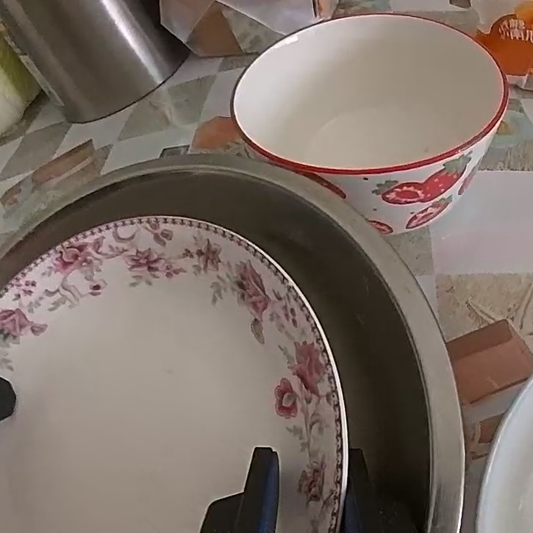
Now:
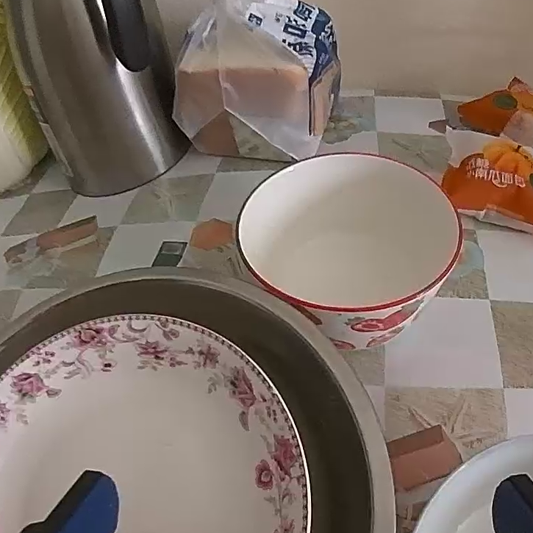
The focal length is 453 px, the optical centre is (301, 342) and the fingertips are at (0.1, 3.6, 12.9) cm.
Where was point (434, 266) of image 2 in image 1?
[479, 119]
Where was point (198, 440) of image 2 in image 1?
[206, 364]
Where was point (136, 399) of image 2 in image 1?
[130, 323]
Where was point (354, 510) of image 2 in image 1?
[409, 430]
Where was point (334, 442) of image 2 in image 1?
[373, 341]
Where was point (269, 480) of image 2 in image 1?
[292, 404]
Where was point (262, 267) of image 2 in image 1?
[268, 142]
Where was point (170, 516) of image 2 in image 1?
[181, 460]
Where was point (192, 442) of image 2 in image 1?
[200, 366]
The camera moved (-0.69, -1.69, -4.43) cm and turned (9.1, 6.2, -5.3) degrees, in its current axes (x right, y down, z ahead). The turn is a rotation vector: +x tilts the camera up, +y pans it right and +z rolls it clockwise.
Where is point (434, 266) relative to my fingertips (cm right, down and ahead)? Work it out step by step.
Same point in image 1: (479, 119)
Lens distortion: too large to triangulate
Depth by eye ≈ 22.4 cm
Right of the camera ≈ 6.9 cm
Down from the camera ≈ -3.9 cm
Offset = (right, down, depth) − fingertips = (6.9, -3.9, 22.4) − (0.1, 3.6, 12.9) = (6.8, -7.5, 9.5) cm
Between the fingers? no
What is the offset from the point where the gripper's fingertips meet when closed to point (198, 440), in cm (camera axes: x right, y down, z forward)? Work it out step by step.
Same point in image 1: (206, 364)
Lens distortion: small
Without the rotation = (206, 364) rotated by (-9.1, -6.2, 5.3) degrees = (146, 427)
Disparity in x = 146 − 198 = -52 px
Pixels from centre = 146 − 301 = -155 px
Depth = (focal length × move right − pixels from centre × move ahead) / disparity = (453 × (-0.69) − (-155) × (-4.43)) / (-52) = (-312.57 − 686.65) / (-52) = -999.22 / (-52) = 19.2 cm
Right of the camera ≈ -4.5 cm
Down from the camera ≈ 4.3 cm
Offset = (right, down, depth) − fingertips = (-4.5, 4.3, 19.2) − (0.1, 3.6, 12.9) = (-4.6, 0.7, 6.3) cm
Between the fingers? no
